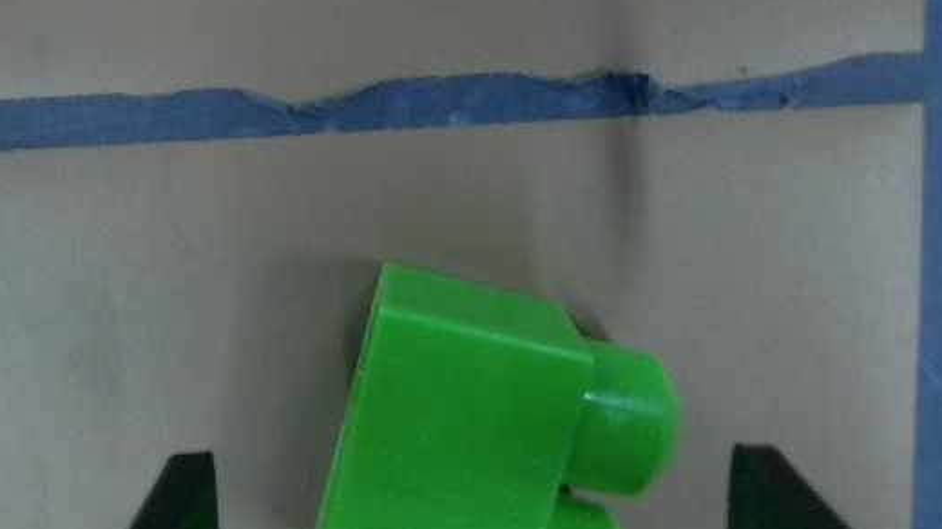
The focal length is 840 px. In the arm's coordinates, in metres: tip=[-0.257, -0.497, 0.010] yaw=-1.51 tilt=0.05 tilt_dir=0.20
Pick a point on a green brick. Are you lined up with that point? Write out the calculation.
Green brick: pixel (459, 453)
Going straight down, the gripper lands at: (467, 468)
Gap right in the picture: about -0.002 m
Gap up in the picture: about 0.010 m
Picture right, in the arm's axes = (cos(yaw), sin(yaw)) = (cos(-1.51), sin(-1.51)) = (0.061, -0.998)
Picture up, in the arm's axes = (-sin(yaw), cos(yaw)) = (0.998, 0.061)
Move = gap right * picture right + gap up * picture up = -0.002 * (0.061, -0.998) + 0.010 * (0.998, 0.061) = (0.010, 0.003) m
Goal = tip + move = (-0.257, -0.497) + (0.010, 0.003) = (-0.247, -0.494) m
Distance to move = sqrt(0.010^2 + 0.003^2) = 0.010 m
Lined up (within 0.02 m)? 0.010 < 0.02, so yes
